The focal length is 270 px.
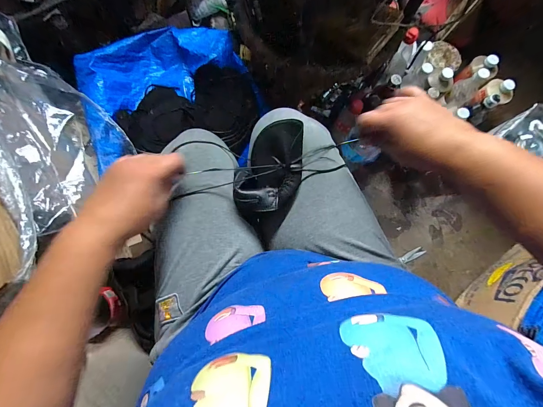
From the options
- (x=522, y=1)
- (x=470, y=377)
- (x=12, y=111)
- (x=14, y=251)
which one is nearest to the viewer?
(x=470, y=377)

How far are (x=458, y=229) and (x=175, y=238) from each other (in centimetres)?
81.3

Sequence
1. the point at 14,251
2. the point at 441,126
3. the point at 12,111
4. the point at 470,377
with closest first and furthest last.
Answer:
the point at 470,377 → the point at 441,126 → the point at 14,251 → the point at 12,111

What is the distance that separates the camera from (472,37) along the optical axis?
841 mm

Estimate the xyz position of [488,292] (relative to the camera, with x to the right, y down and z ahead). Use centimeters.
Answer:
(55.3, 22.6, 69.1)

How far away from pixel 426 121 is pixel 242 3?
1.613ft

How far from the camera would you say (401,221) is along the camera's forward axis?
2.632 feet

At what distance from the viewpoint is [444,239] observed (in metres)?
0.81

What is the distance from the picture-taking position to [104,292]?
0.56m

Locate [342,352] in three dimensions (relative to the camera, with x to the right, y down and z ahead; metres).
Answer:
(0.041, 0.087, 0.159)

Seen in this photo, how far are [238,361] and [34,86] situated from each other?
0.55 m

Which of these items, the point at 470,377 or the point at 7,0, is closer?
the point at 470,377

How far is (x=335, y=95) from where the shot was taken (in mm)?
781

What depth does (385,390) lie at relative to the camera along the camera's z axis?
140mm

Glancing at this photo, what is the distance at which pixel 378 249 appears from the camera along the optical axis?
0.35 meters

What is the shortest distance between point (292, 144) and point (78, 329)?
0.982 feet

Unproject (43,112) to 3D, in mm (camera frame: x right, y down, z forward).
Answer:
(-369, -147, 439)

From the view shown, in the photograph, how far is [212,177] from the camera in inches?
14.95

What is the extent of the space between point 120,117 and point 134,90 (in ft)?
0.32

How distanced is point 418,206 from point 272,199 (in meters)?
0.63

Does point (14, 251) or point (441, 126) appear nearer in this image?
point (441, 126)

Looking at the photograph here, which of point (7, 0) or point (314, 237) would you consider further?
point (7, 0)

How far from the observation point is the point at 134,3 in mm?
772
